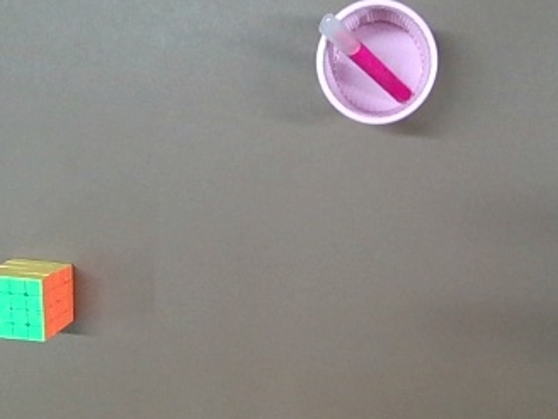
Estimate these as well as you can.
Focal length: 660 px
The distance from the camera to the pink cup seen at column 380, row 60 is 52.1 cm.
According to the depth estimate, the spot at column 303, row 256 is 62.0 cm from the camera.
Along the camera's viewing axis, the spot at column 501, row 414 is 61.3 cm out.
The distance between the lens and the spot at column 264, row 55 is 59.5 cm.
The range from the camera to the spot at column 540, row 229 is 57.8 cm.
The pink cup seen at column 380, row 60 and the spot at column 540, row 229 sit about 21.4 cm from each other.
